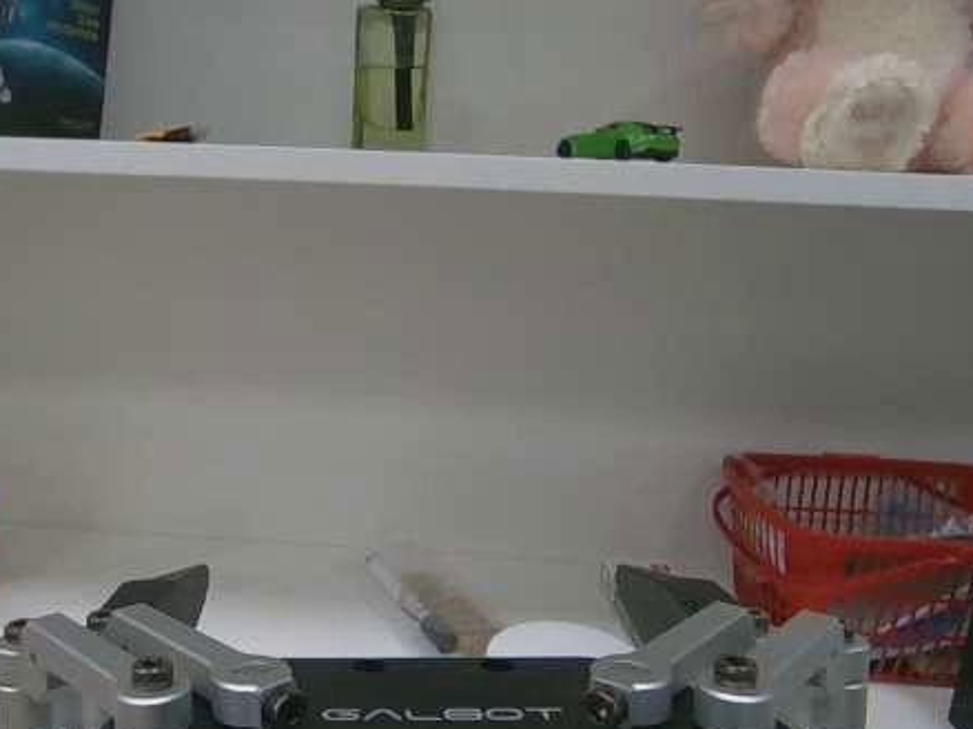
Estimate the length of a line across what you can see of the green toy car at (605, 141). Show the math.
True size ≈ 7.8 cm
Edge pixels: (559, 141), (681, 141)
Size in pixels = 681 - 559 = 122 px
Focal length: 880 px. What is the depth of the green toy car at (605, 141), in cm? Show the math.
Distance = focal length * true size / size in pixels = 880 * 7.8 / 122 = 56.3 cm
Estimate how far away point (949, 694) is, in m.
0.600
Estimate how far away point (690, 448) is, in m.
0.751
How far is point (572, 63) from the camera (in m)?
0.684
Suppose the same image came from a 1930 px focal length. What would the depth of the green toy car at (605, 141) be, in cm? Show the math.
Distance = focal length * true size / size in pixels = 1930 * 7.8 / 122 = 123.4 cm
